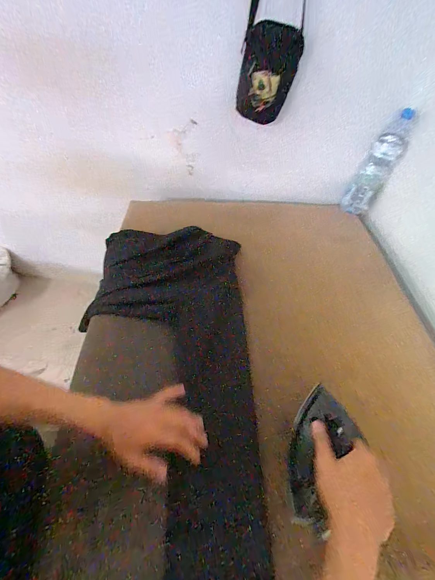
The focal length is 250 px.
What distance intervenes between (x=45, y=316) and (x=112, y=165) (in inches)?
43.79

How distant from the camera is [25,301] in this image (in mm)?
1556

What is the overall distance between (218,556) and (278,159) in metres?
1.034

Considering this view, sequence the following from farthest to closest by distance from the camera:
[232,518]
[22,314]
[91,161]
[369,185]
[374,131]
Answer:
[22,314]
[91,161]
[369,185]
[374,131]
[232,518]

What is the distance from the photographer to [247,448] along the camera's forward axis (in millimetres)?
432

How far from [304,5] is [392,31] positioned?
24.7cm

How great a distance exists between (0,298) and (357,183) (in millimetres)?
1925

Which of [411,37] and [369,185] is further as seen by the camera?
[369,185]

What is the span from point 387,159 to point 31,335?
1.926m

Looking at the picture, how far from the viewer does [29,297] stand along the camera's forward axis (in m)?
1.564

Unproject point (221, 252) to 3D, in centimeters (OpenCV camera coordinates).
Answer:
(1.2, -10.8, 72.8)

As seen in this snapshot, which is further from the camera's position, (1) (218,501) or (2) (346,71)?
(2) (346,71)

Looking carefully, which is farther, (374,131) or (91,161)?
(91,161)

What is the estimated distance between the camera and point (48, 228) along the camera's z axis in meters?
1.499

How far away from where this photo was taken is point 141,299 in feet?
2.162

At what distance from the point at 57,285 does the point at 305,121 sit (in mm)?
1627

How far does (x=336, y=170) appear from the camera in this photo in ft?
2.968

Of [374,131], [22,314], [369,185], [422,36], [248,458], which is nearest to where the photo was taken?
[248,458]

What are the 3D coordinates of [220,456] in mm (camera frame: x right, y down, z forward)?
(5, 274, 416)

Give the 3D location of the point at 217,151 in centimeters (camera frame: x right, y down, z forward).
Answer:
(0.1, -50.4, 92.2)

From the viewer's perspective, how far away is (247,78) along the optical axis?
0.679 m

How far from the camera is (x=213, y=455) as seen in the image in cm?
41.6

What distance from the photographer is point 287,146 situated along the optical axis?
0.877 meters
